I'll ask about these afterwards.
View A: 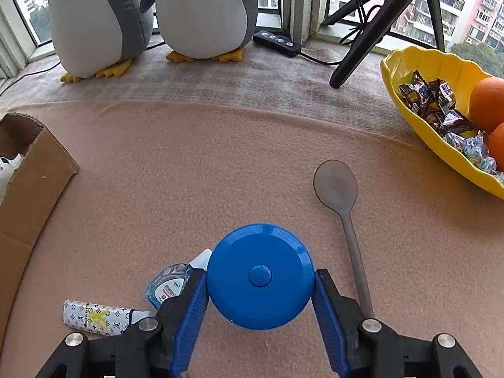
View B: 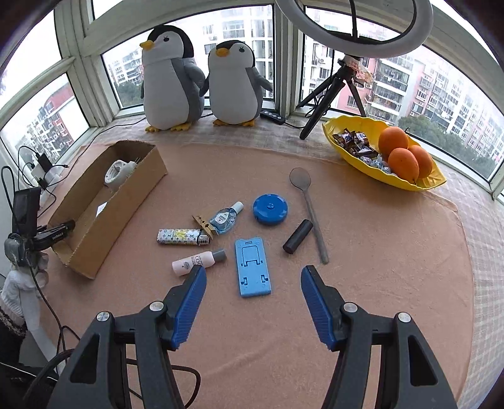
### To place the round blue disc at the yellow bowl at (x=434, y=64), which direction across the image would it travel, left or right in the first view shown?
right

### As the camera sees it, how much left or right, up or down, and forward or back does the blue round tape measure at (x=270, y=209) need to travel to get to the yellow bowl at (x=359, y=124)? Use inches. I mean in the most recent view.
right: 9.0 inches, then up: 8.4 inches, then forward: 3.8 inches

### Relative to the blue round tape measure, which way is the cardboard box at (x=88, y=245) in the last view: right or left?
left

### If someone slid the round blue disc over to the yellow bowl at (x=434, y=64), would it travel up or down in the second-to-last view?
up

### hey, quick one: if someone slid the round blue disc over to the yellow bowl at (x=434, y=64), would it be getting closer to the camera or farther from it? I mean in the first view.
farther

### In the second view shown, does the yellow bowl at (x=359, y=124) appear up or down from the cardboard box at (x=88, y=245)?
up

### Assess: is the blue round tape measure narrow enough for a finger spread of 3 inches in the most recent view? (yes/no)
yes

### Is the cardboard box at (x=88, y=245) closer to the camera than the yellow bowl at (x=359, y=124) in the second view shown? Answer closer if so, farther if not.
closer

